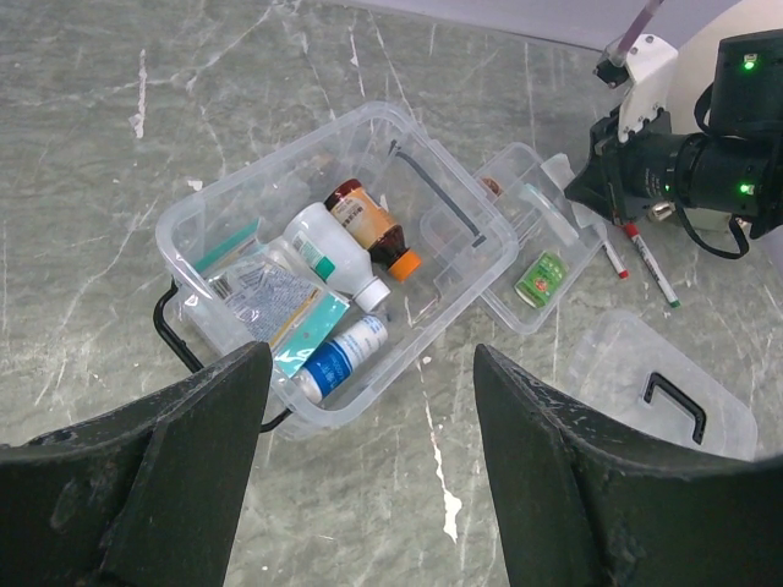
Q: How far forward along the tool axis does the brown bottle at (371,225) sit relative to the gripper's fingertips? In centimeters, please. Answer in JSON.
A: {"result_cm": 23.8}
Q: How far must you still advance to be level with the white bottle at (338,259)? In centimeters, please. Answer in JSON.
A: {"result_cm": 19.8}
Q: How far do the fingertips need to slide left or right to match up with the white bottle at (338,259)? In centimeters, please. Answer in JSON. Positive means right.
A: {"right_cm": -4.7}
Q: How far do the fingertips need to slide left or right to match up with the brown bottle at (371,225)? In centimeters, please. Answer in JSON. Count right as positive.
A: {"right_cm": -2.1}
